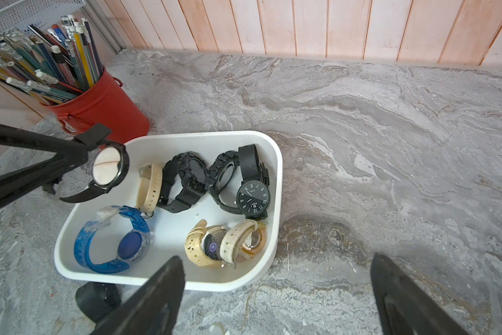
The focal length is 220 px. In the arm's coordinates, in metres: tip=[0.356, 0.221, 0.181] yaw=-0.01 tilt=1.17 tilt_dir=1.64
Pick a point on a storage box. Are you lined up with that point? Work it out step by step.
Storage box: pixel (279, 167)
Where the gripper would land if lowered vertically: (310, 312)
Error right in the picture ≈ -0.021 m
Error up in the picture ≈ 0.117 m
Picture right, in the arm's axes = (cos(yaw), sin(yaw)) = (cos(-0.01), sin(-0.01)) = (1.000, -0.010)
Picture up, in the arm's axes = (-sin(yaw), cos(yaw)) = (0.010, 1.000)
Move = error right × picture right + error up × picture up = -0.021 × (1.000, -0.010) + 0.117 × (0.010, 1.000) = (-0.020, 0.117) m
Goal = tip + move = (0.356, 0.221) + (-0.020, 0.117) = (0.336, 0.338) m
Length of the move = √((-0.020)² + 0.117²) = 0.119 m
Lined up (within 0.02 m)? 0.119 ≥ 0.02, so no
